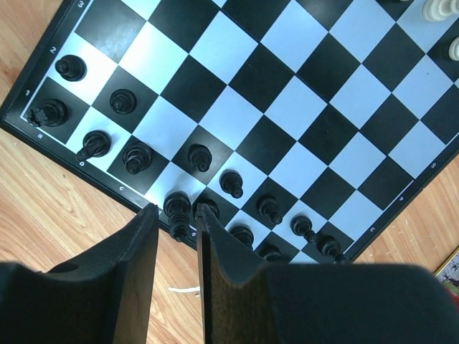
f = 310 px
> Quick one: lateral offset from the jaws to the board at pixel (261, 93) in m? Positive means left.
-0.053
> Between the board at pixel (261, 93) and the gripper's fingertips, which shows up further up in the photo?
the board at pixel (261, 93)
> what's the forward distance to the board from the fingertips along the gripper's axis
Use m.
0.088
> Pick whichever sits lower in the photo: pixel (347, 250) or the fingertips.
pixel (347, 250)
